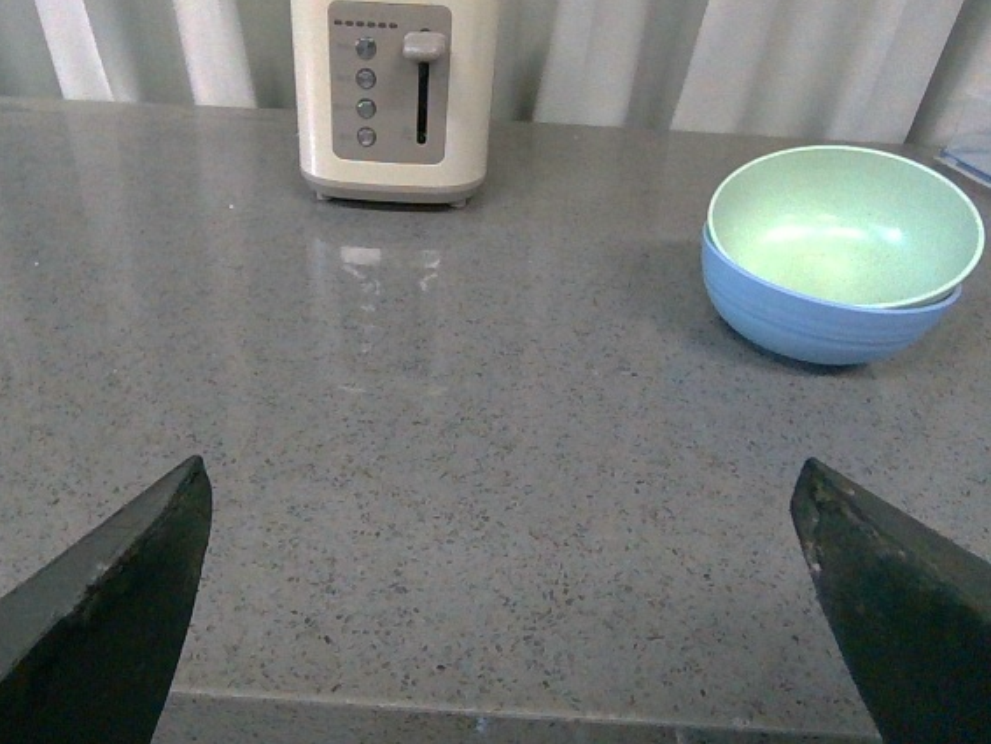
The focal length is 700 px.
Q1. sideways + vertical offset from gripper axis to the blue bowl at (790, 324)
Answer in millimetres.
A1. Aligning the claw with the blue bowl at (790, 324) in gripper coordinates takes 174 millimetres right and 101 millimetres down.

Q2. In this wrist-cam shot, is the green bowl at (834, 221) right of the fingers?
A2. yes

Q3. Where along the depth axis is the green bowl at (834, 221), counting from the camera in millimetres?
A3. Looks like 428 millimetres.

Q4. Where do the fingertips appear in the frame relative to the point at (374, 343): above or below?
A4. In the frame, the fingertips are below the point at (374, 343).

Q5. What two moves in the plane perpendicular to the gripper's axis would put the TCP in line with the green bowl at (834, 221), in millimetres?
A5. It's 241 millimetres right and 83 millimetres down in the gripper's frame.

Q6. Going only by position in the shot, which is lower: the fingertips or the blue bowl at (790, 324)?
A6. In the shot, the fingertips appear lower than the blue bowl at (790, 324).

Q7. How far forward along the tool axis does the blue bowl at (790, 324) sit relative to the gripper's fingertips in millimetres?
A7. Approximately 229 millimetres.

